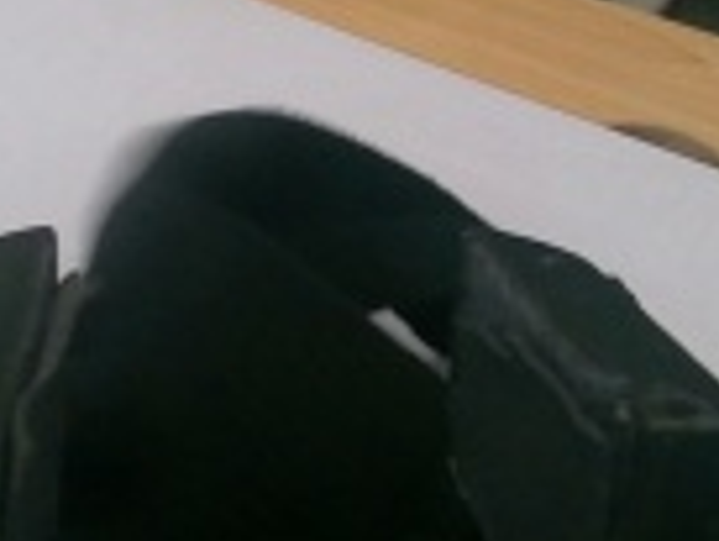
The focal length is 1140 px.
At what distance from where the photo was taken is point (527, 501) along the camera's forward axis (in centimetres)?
9.1

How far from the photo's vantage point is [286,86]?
0.314 meters

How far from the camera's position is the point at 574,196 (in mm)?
299

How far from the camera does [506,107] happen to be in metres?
0.321

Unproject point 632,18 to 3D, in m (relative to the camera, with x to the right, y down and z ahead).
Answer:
(0.089, -0.085, 0.401)

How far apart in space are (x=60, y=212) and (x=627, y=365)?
0.204 m

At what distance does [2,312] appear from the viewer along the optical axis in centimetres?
8.6

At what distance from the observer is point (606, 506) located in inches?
3.14

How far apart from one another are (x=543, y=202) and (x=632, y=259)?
0.085ft

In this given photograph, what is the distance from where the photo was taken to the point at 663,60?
0.384 meters

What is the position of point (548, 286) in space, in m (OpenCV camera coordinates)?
(0.015, 0.001, 0.097)

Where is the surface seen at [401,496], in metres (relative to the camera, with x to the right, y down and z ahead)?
(0.006, 0.033, 0.173)

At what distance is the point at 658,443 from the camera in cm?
7.8

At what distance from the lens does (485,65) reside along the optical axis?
14.55 inches
